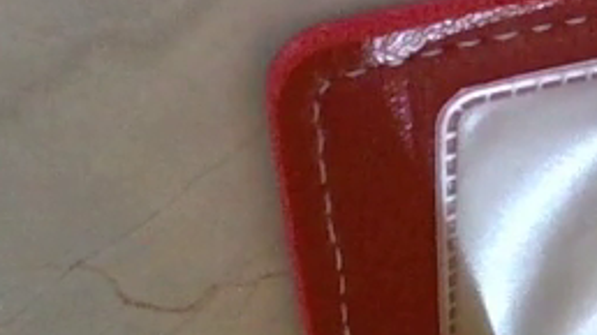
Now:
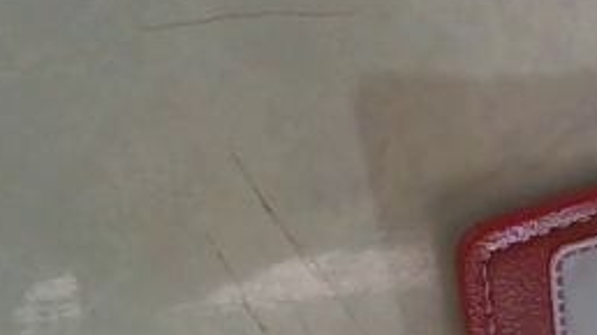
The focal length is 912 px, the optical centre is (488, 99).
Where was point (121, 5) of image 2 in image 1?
out of view
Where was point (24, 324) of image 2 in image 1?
out of view
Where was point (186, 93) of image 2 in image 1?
out of view
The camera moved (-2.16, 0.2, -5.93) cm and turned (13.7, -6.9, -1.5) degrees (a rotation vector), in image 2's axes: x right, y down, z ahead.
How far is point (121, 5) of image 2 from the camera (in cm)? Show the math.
In image 1: out of view, so can't triangulate
Depth ≈ 10.1 cm
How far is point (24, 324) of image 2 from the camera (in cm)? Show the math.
In image 1: out of view, so can't triangulate
Depth ≈ 10.8 cm
